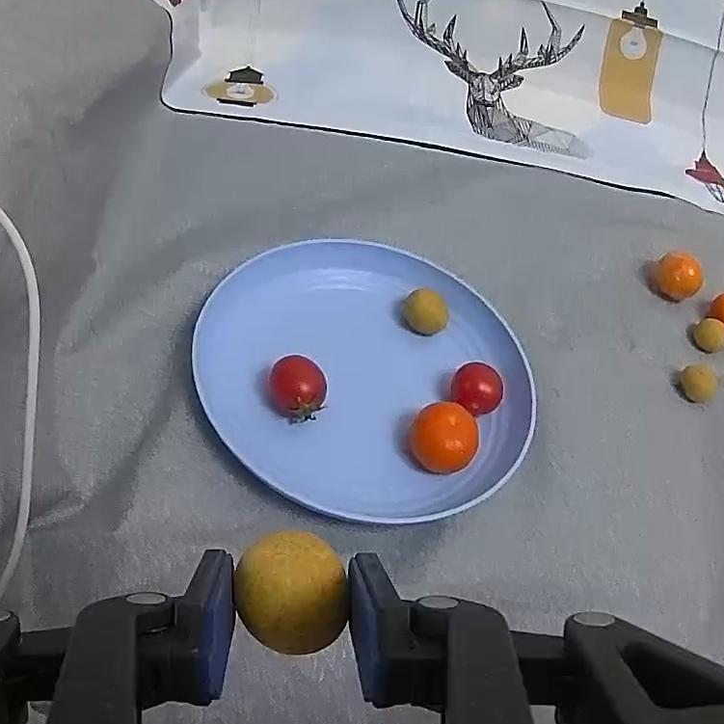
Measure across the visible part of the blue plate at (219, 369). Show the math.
Actual size: about 19.6 cm
Edge pixels: (206, 297), (518, 469)
Size in pixels = sqrt((518 - 206)^2 + (469 - 297)^2) = 356 px
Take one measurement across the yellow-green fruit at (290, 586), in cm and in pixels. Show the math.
Actual size: about 2.5 cm
Edge pixels: (286, 531), (297, 654)
Size in pixels = sqrt((297 - 286)^2 + (654 - 531)^2) = 123 px
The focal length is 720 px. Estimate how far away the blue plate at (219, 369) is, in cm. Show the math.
Distance = focal length * actual size / size in pixels = 720 * 19.6 / 356 = 39.6 cm
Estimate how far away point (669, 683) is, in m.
0.08
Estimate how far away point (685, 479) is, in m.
0.40
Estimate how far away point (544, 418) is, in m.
0.42
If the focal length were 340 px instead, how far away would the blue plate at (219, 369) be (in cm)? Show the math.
Distance = focal length * actual size / size in pixels = 340 * 19.6 / 356 = 18.7 cm
